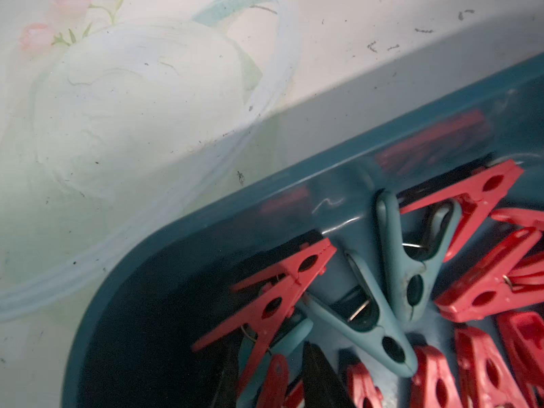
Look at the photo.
the red peg located at <275, 379> or the surface at <105, 151> farther away ... the surface at <105, 151>
the surface at <49, 148> depth (from camera) ... 148 millimeters
depth reading for the surface at <4, 302> ... 134 millimeters
the surface at <341, 46> observed depth ... 143 millimeters
